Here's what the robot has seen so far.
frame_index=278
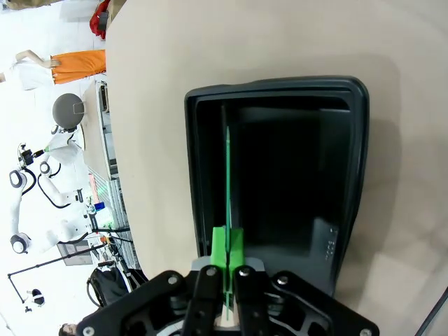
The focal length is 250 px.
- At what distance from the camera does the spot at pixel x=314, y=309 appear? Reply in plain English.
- The camera is separated from the spot at pixel x=314, y=309 by 9 cm.
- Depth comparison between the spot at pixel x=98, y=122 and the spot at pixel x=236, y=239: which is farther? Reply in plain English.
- Of the spot at pixel x=98, y=122 and the spot at pixel x=236, y=239, the one farther from the camera is the spot at pixel x=98, y=122.
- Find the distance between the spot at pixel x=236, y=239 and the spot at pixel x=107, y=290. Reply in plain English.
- The distance separating the spot at pixel x=236, y=239 and the spot at pixel x=107, y=290 is roughly 170 cm.
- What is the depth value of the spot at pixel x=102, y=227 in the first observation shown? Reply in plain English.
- Seen from the camera, the spot at pixel x=102, y=227 in the first observation shown lies at a depth of 143 cm.
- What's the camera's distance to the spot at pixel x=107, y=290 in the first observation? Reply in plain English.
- The spot at pixel x=107, y=290 in the first observation is at a depth of 145 cm.
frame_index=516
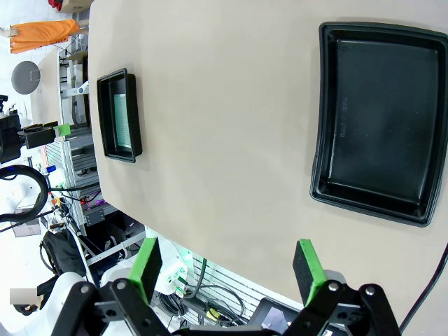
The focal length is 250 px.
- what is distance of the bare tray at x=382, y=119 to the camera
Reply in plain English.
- The bare tray at x=382, y=119 is at a depth of 22 cm.
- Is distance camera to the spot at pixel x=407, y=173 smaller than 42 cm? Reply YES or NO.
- YES
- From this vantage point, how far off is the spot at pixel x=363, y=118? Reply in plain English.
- The depth of the spot at pixel x=363, y=118 is 23 cm.
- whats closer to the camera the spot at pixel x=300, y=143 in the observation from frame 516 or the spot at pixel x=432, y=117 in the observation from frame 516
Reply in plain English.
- Of the spot at pixel x=300, y=143 in the observation from frame 516 and the spot at pixel x=432, y=117 in the observation from frame 516, the camera is closer to the spot at pixel x=432, y=117 in the observation from frame 516.
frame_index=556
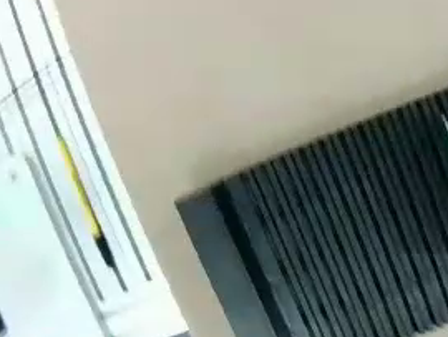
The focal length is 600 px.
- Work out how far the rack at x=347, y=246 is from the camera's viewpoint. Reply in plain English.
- In camera coordinates, the rack at x=347, y=246 has a depth of 44 cm.
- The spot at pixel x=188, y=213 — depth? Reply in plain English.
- The photo places the spot at pixel x=188, y=213 at a depth of 43 cm.
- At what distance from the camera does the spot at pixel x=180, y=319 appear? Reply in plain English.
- The spot at pixel x=180, y=319 sits 62 cm from the camera.
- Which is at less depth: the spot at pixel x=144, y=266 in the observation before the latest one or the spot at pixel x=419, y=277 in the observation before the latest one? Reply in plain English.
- From the camera's viewpoint, the closer of the spot at pixel x=144, y=266 in the observation before the latest one and the spot at pixel x=419, y=277 in the observation before the latest one is the spot at pixel x=144, y=266 in the observation before the latest one.
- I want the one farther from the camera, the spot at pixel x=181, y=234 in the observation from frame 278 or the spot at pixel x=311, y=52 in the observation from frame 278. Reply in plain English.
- When the spot at pixel x=181, y=234 in the observation from frame 278 and the spot at pixel x=311, y=52 in the observation from frame 278 are compared by camera distance, the farther is the spot at pixel x=181, y=234 in the observation from frame 278.
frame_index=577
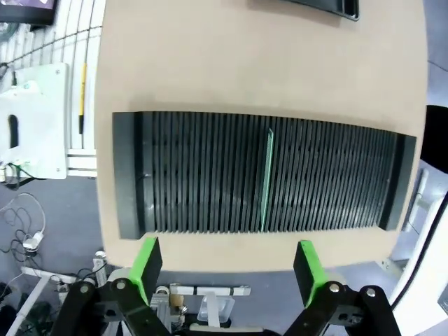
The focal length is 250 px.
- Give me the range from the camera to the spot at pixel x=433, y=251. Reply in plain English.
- Along the camera's viewing axis, the spot at pixel x=433, y=251 is 52 cm out.
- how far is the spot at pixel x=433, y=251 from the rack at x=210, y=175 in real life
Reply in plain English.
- A string stretched from the rack at x=210, y=175 to the spot at pixel x=433, y=251 would measure 68 cm.
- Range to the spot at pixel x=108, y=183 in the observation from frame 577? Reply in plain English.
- From the look of it, the spot at pixel x=108, y=183 in the observation from frame 577 is 35 cm from the camera.
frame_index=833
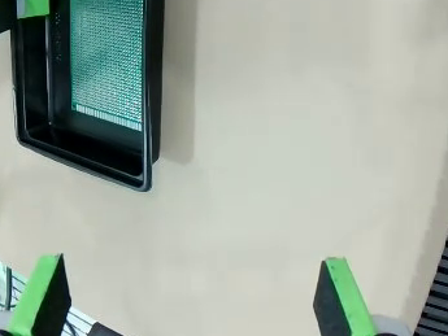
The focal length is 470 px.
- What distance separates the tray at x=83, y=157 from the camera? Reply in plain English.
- The estimated depth of the tray at x=83, y=157 from the camera is 32 cm.
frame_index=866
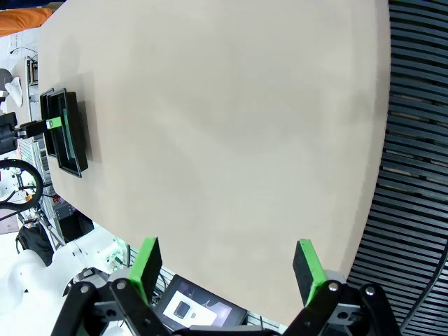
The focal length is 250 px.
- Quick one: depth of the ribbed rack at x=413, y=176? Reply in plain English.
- The estimated depth of the ribbed rack at x=413, y=176 from the camera is 17 cm.
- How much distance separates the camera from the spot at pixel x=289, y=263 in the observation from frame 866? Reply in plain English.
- The estimated depth of the spot at pixel x=289, y=263 in the observation from frame 866 from the camera is 29 cm.
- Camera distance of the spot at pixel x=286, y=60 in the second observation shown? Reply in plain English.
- In camera coordinates, the spot at pixel x=286, y=60 in the second observation shown has a depth of 27 cm.
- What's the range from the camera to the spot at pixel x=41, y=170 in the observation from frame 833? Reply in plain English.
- In camera coordinates, the spot at pixel x=41, y=170 in the observation from frame 833 has a depth of 40 cm.
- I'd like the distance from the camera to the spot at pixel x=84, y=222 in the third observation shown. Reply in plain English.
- The camera depth at the spot at pixel x=84, y=222 in the third observation shown is 62 cm.
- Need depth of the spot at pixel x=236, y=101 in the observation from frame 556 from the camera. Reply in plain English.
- The spot at pixel x=236, y=101 in the observation from frame 556 has a depth from the camera of 46 cm.
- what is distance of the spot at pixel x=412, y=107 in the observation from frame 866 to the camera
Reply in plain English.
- The spot at pixel x=412, y=107 in the observation from frame 866 sits 16 cm from the camera.
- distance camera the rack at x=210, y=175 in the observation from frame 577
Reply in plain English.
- The rack at x=210, y=175 in the observation from frame 577 lies at roughly 35 cm from the camera.
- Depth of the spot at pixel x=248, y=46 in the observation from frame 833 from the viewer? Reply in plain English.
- Looking through the camera, the spot at pixel x=248, y=46 in the observation from frame 833 is about 26 cm away.
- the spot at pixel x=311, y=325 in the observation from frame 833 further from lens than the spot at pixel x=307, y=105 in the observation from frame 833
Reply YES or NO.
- YES
